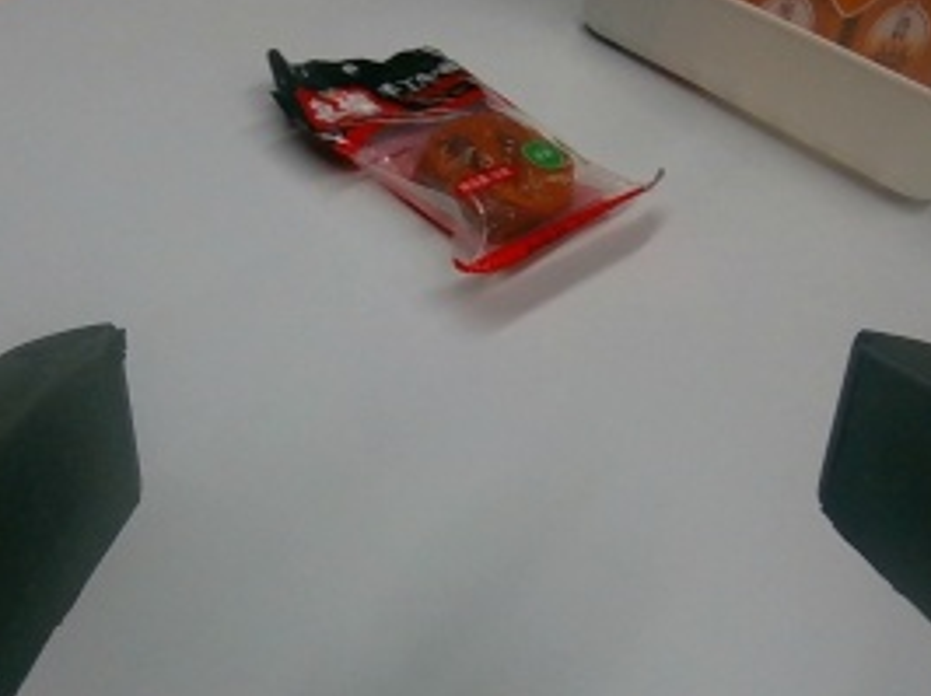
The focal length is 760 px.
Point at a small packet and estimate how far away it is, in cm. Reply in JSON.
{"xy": [407, 117], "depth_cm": 31.7}
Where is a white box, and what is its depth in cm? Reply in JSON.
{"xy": [911, 134], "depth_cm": 34.0}
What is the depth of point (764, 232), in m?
0.33
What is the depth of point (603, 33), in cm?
41.6
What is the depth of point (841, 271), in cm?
32.2
